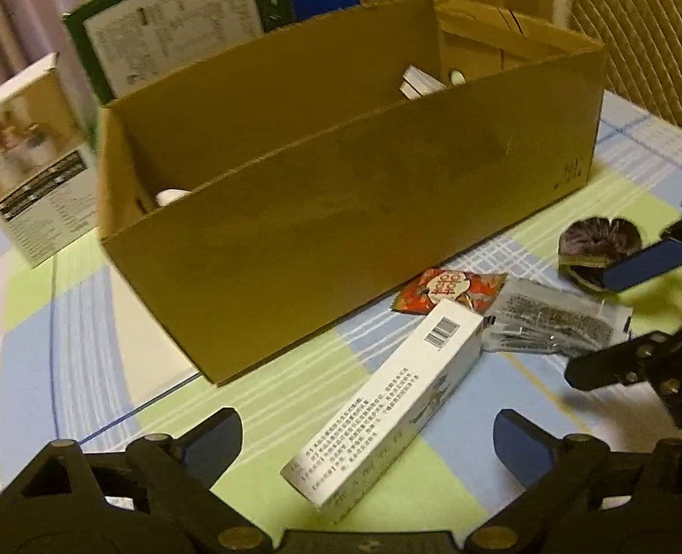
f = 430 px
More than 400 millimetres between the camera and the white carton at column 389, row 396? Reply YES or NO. NO
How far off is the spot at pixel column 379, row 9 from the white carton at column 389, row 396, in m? 0.357 metres
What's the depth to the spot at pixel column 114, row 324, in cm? 32.3 centimetres
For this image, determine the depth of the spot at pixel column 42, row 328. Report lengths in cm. 33.8 centimetres
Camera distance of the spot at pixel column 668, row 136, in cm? 36.8 centimetres
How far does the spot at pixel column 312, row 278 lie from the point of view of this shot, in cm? 24.5 centimetres
